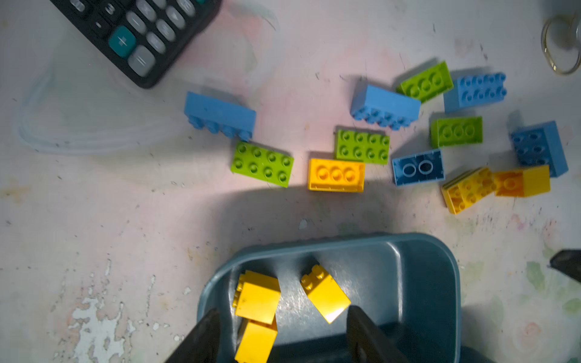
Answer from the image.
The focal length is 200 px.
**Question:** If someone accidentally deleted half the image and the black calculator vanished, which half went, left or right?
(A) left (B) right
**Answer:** (A)

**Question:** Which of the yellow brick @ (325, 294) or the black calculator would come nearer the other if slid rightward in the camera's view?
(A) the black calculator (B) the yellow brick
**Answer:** (A)

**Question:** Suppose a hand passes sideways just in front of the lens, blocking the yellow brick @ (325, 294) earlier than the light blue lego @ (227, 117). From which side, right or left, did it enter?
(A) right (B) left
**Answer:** (A)

